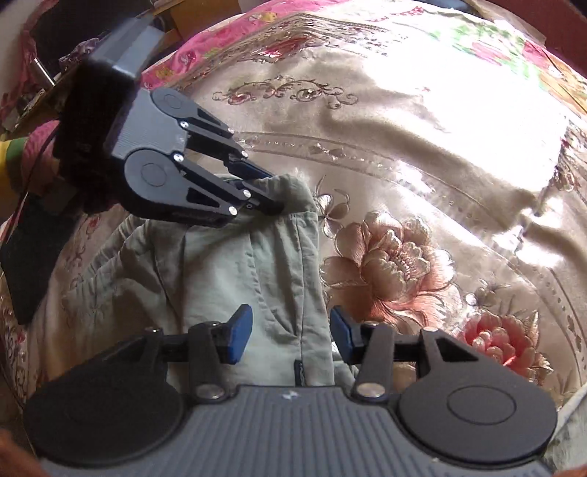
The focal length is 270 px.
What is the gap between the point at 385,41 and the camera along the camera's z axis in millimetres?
386

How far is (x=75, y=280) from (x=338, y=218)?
1.105 feet

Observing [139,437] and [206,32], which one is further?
[206,32]

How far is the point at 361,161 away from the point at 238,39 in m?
0.570

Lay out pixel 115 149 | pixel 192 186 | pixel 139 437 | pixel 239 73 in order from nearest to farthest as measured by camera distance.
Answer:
pixel 139 437 < pixel 115 149 < pixel 192 186 < pixel 239 73

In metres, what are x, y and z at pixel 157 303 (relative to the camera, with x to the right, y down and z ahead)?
(-0.119, 0.052, 0.221)

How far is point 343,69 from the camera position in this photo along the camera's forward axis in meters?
0.335

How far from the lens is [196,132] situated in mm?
192

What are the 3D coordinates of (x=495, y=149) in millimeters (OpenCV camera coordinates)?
(227, -107, 224)

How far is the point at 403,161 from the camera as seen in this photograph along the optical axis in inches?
9.72

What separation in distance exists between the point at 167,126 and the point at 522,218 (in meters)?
0.317

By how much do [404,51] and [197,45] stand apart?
56.3cm

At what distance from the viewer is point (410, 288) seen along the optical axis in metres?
0.196

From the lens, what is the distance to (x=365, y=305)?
0.658 feet

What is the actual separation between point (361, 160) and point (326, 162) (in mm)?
36

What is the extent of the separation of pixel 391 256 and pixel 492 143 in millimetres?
194

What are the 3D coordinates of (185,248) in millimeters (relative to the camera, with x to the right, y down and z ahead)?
(-91, 2, 228)

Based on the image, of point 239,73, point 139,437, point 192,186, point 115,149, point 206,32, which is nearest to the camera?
point 139,437

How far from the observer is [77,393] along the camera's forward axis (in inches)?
1.67

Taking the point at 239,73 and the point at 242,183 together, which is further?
the point at 239,73

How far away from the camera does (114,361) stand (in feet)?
0.201

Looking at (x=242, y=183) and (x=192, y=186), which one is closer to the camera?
(x=192, y=186)

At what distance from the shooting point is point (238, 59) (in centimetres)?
43.0
